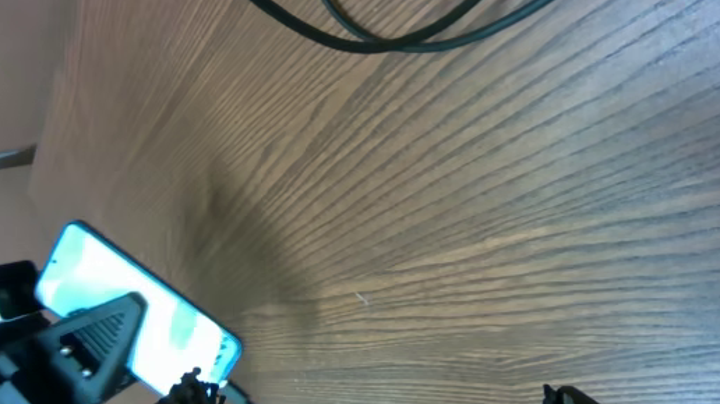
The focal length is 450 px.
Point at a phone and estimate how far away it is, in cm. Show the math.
Position in the image: (92, 273)
Endpoints: (50, 253), (222, 384)
Size in the image = sqrt((222 - 50)^2 + (384 - 253)^2) = 216 px
Physical size: about 15.3 cm
Distance = focal length * physical size / size in the image = 450 * 15.3 / 216 = 31.9 cm
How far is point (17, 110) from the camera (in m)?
0.680
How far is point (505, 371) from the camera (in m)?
0.279
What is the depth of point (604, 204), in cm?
20.6
